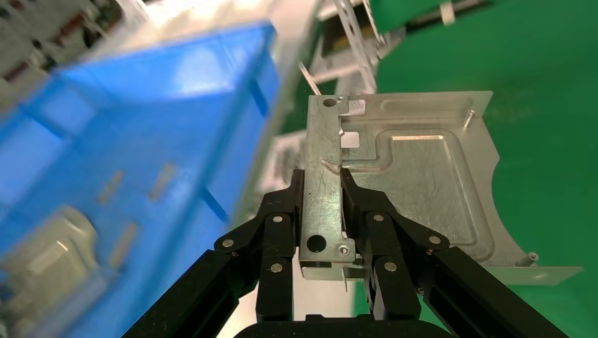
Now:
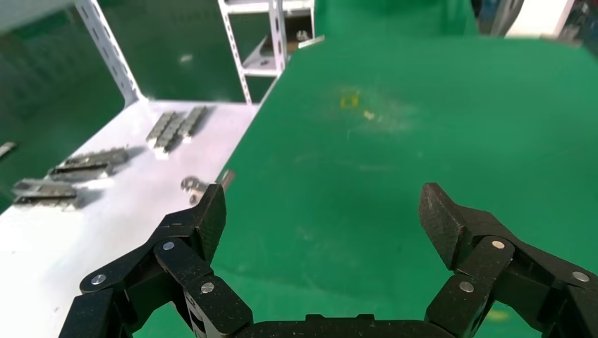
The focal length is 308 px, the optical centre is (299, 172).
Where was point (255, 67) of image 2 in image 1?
[322, 72]
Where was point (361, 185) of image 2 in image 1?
[504, 186]
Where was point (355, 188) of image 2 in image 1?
[499, 190]
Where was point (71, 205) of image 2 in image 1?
hidden
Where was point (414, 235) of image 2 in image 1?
[580, 226]
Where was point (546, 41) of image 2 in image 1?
out of view
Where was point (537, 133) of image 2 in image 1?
out of view
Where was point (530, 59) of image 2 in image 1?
out of view
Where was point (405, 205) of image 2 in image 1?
[559, 197]
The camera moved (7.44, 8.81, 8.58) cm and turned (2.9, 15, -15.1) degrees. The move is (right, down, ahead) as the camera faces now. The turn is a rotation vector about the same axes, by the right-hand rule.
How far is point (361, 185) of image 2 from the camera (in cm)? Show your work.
In image 1: (504, 186)
Lens distortion: small
Corrected for the turn = (504, 186) rotated by (-2.9, -15, 15.1) degrees = (394, 236)
Disparity in y = 236 − 185 = 51 px
Pixels from centre = 236 − 172 = 64 px
Depth = (focal length × move down − pixels from centre × move ahead) ÷ disparity = (308 × 8.81 − 64 × 8.58) ÷ 51 = (2713.48 − 549.12) ÷ 51 = 2164.36 ÷ 51 = 42.4 cm
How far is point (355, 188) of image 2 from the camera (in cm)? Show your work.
In image 1: (499, 190)
Lens distortion: small
Corrected for the turn = (499, 190) rotated by (-2.9, -15, 15.1) degrees = (389, 239)
Disparity in y = 239 − 188 = 51 px
Pixels from centre = 239 − 172 = 67 px
Depth = (focal length × move down − pixels from centre × move ahead) ÷ disparity = (308 × 8.81 − 67 × 8.58) ÷ 51 = (2713.48 − 574.86) ÷ 51 = 2138.62 ÷ 51 = 41.9 cm
